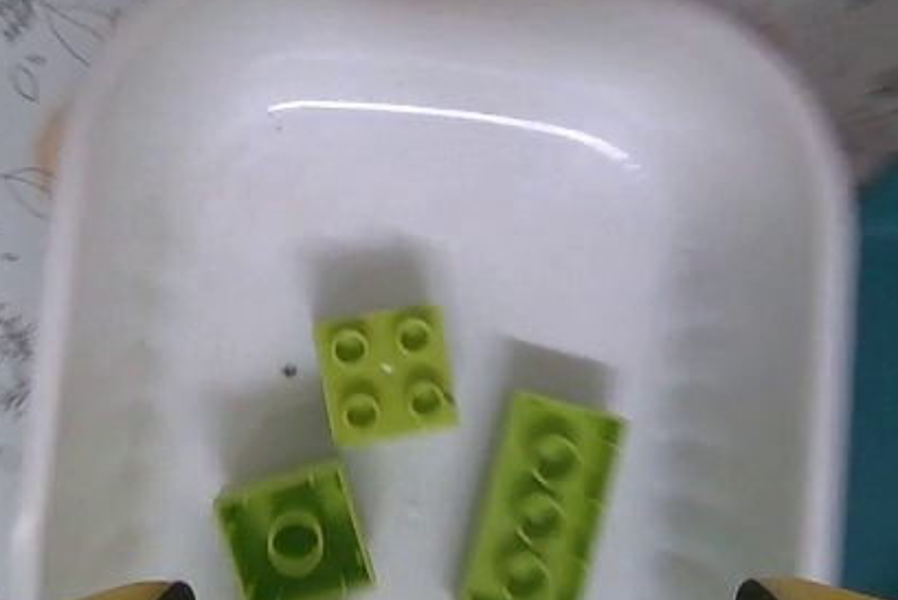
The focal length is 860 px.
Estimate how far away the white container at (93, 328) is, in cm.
17.4
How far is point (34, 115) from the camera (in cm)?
22.1
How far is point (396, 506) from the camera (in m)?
0.23
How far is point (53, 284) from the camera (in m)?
0.16
